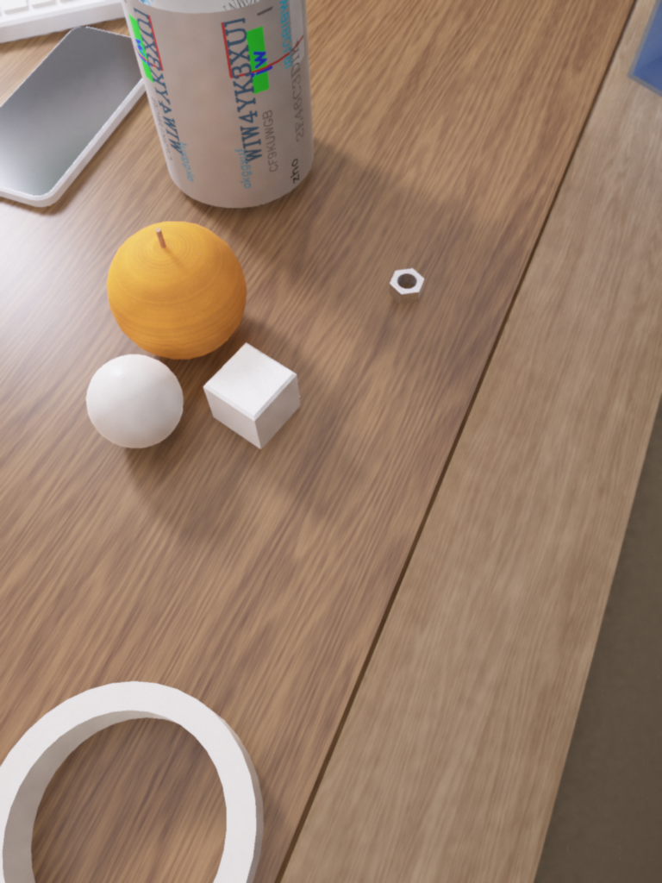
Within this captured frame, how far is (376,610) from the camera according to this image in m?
0.292

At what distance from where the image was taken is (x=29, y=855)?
251mm

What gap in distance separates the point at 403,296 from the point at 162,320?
127 mm

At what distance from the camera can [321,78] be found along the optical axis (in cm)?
45.8

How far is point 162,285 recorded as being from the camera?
0.305 m

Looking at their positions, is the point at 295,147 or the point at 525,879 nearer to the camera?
the point at 295,147

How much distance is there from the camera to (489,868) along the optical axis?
31.31 inches

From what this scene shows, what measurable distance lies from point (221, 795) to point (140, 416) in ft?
0.509

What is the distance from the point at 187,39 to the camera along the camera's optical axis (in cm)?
31.0

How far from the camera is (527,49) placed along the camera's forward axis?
468 mm

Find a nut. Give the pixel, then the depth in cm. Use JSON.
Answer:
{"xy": [408, 279], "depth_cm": 37.1}

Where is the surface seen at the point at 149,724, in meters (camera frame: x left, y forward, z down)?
(0.072, 0.273, 0.112)

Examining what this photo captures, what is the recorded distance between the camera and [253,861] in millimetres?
236

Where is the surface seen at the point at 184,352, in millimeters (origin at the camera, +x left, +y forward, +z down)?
(69, 326, -42)

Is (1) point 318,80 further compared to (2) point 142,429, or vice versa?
(1) point 318,80

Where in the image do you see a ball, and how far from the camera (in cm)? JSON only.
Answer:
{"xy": [134, 401], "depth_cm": 29.7}

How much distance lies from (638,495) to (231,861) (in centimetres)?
89.4

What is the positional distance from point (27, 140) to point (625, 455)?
0.903 meters

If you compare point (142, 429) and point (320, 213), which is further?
point (320, 213)
